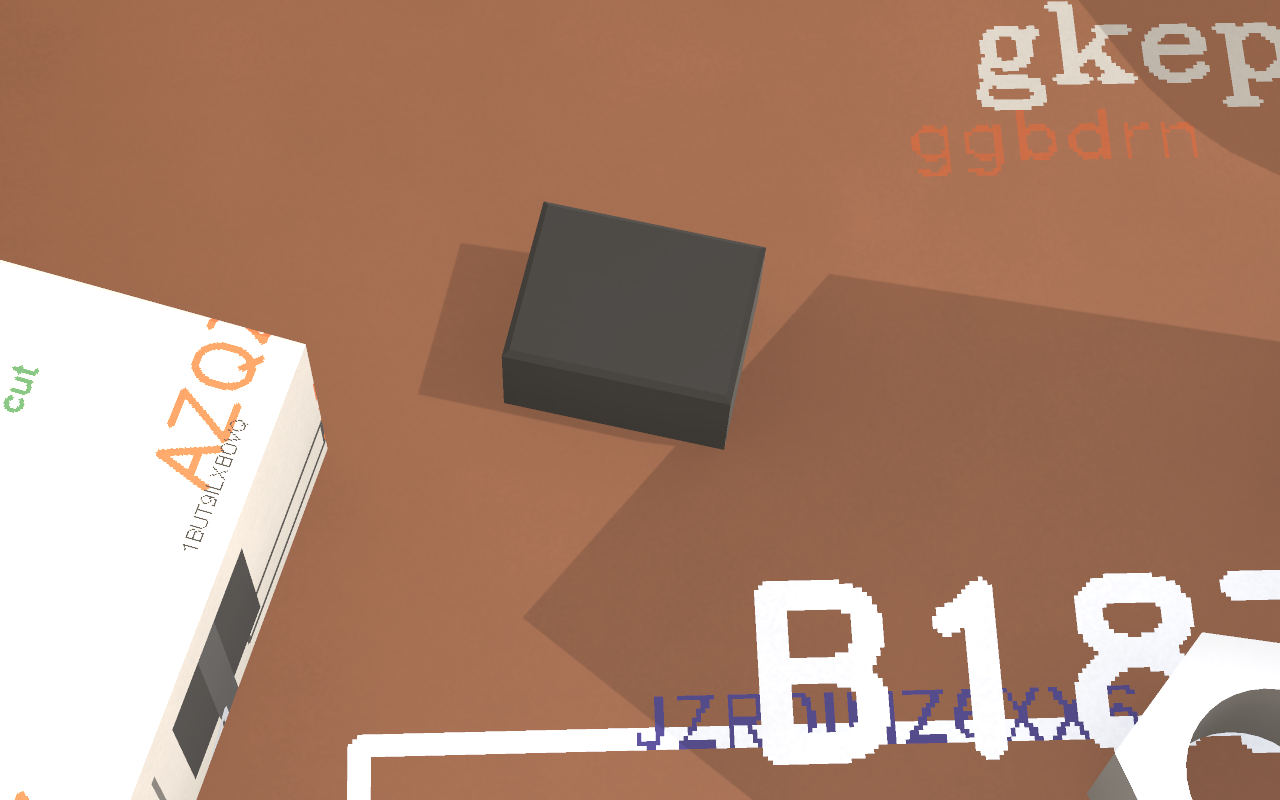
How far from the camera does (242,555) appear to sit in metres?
0.345

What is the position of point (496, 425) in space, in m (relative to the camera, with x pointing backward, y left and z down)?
(-0.384, 0.022, 0.004)

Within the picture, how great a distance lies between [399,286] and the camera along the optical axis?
0.394m

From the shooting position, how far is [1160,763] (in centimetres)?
34.4

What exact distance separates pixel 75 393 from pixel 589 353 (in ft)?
0.244

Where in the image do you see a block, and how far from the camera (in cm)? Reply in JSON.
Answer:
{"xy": [632, 325], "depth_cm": 37.2}

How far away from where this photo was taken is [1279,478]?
1.261ft

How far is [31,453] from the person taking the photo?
1.113ft

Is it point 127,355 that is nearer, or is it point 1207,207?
point 127,355

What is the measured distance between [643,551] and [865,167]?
7.5cm

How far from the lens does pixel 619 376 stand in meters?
0.369

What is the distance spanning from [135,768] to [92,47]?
0.139 meters

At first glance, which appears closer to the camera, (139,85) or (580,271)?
(580,271)

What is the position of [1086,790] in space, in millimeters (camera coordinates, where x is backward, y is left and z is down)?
(-363, -64, 56)

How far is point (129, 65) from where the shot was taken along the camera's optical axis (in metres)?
0.409

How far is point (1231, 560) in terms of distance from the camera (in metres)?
0.379

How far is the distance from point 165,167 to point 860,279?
11.2cm

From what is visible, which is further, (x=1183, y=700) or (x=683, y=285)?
(x=683, y=285)
